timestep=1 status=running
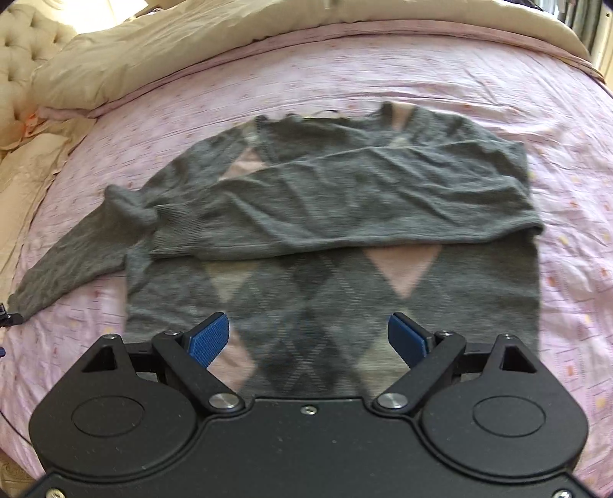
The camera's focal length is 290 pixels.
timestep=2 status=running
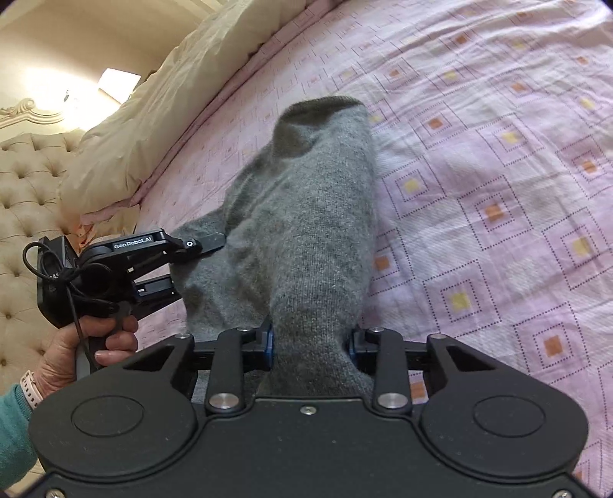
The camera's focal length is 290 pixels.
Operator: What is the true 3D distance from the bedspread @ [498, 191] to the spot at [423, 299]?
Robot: 8.2 cm
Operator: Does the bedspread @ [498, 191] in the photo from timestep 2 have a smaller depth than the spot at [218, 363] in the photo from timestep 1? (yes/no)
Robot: Yes
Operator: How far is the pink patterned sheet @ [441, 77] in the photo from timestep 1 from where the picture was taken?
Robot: 35.5 cm
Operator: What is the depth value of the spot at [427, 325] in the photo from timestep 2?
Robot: 15.2 cm
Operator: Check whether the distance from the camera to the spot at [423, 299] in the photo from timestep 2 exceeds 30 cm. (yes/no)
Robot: No
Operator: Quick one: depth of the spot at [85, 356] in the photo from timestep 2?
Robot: 16.8 cm
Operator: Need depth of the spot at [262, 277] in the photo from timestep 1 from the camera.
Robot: 24.0 cm
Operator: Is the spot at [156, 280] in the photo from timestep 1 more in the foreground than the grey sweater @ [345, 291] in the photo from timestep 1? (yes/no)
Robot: No
